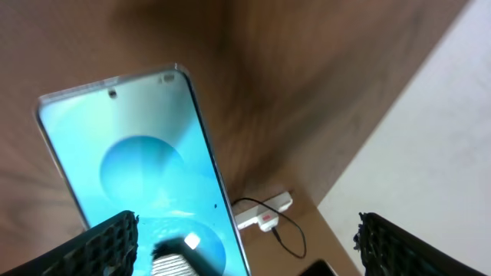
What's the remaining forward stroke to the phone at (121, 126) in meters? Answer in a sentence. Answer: For the fingertips to be even with the phone at (121, 126), the arm must advance 0.033 meters.
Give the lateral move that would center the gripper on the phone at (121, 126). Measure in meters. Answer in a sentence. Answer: The sideways correction needed to align the end effector with the phone at (121, 126) is 0.057 meters to the left.
